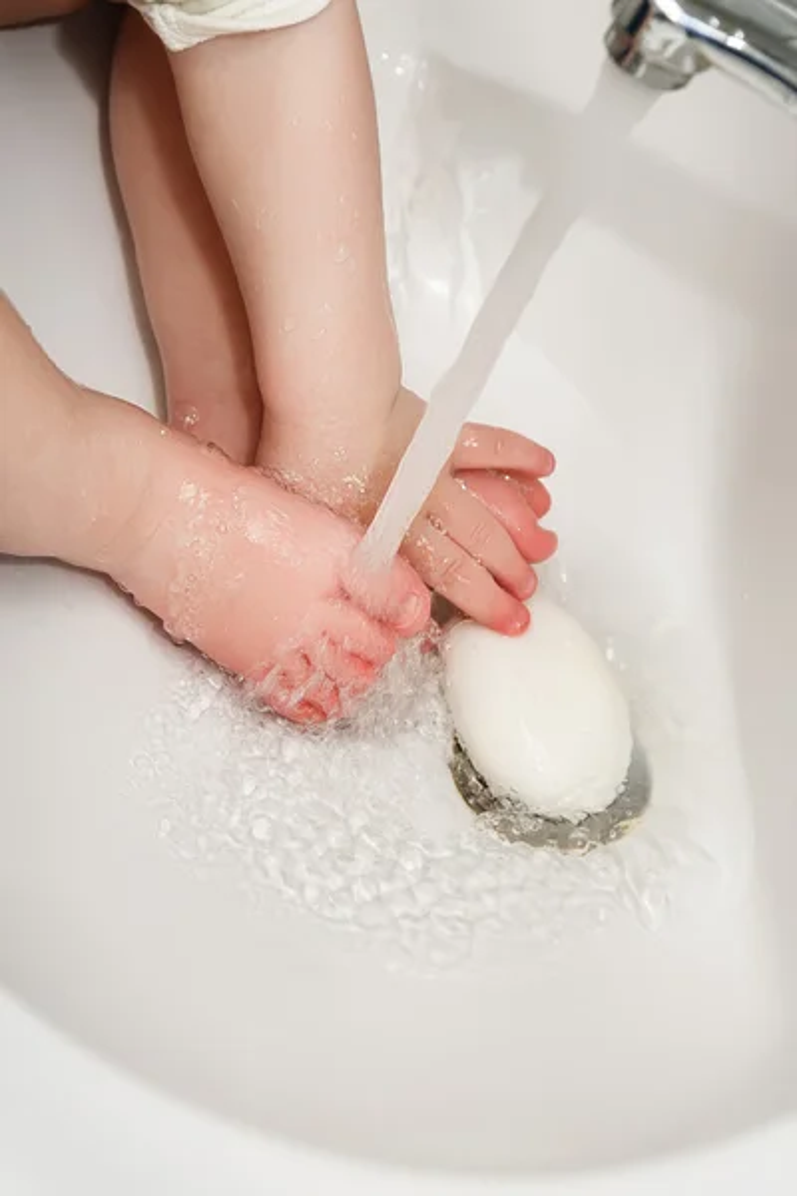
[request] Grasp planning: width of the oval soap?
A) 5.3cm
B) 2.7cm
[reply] A
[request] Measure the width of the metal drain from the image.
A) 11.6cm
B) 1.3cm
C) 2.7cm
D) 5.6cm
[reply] D
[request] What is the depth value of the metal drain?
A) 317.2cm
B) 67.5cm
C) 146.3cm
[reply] B
